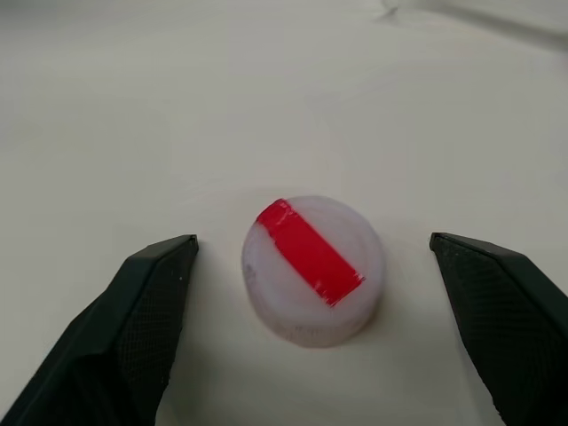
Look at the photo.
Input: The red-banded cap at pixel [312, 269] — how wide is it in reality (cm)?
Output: 3.6 cm.
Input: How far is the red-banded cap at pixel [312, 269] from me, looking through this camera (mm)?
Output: 84 mm.
